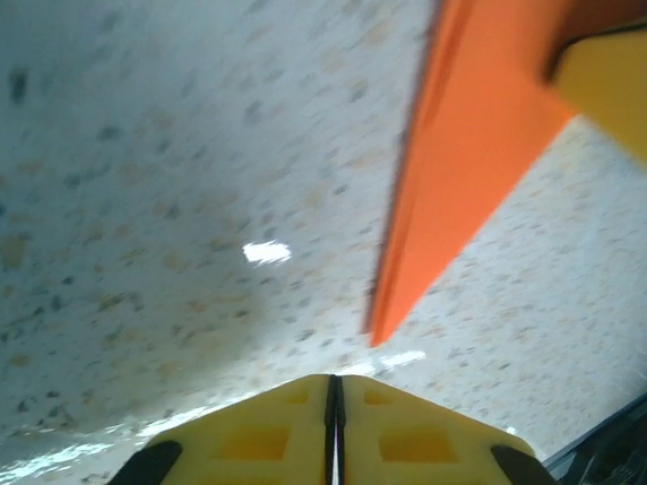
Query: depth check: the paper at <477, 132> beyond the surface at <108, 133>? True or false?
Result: True.
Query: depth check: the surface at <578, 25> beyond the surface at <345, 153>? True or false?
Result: True.
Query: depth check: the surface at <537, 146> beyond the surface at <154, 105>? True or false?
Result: True.
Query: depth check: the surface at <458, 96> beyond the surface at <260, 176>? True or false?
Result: True.
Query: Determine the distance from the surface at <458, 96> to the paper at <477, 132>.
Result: 14 mm.
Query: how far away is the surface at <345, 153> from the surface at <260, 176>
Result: 21 mm.
